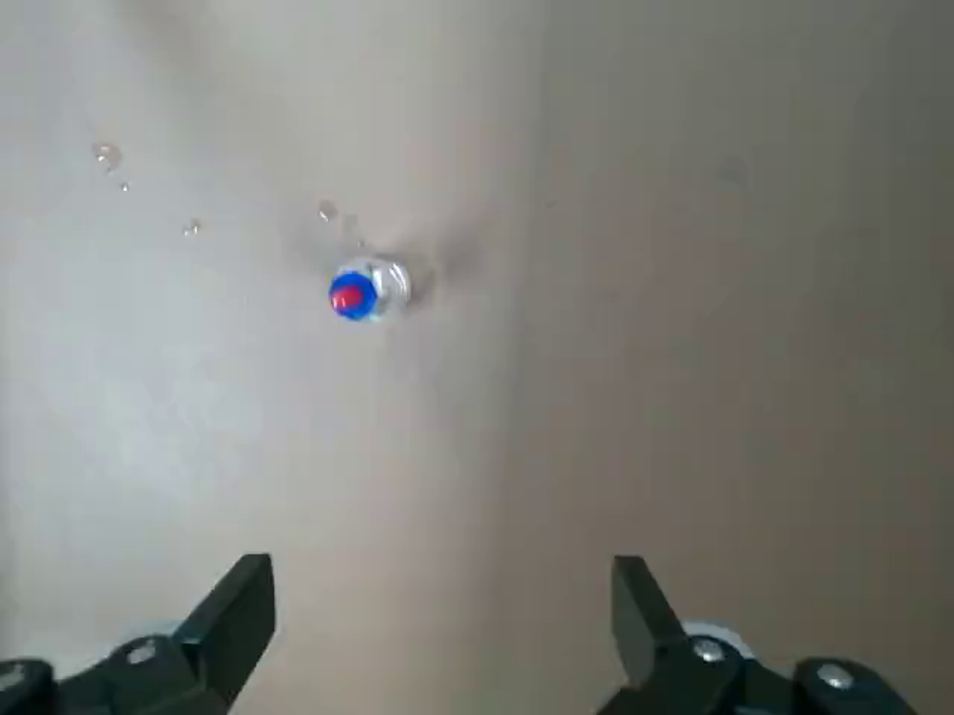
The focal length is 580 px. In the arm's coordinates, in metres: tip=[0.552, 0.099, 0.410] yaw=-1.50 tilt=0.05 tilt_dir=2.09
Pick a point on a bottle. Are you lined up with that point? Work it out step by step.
Bottle: pixel (368, 289)
Going straight down, the gripper lands at: (492, 358)
Error right in the picture ≈ -0.094 m
Error up in the picture ≈ 0.068 m
Picture right, in the arm's axes = (cos(yaw), sin(yaw)) = (cos(-1.50), sin(-1.50)) = (0.071, -0.997)
Picture up, in the arm's axes = (-sin(yaw), cos(yaw)) = (0.997, 0.071)
Move = error right · picture right + error up · picture up = -0.094 · (0.071, -0.997) + 0.068 · (0.997, 0.071) = (0.061, 0.099) m
Goal = tip + move = (0.552, 0.099) + (0.061, 0.099) = (0.613, 0.198) m
Distance to move = √(0.061² + 0.099²) = 0.116 m
Lined up (within 0.02 m)? 0.116 ≥ 0.02, so no
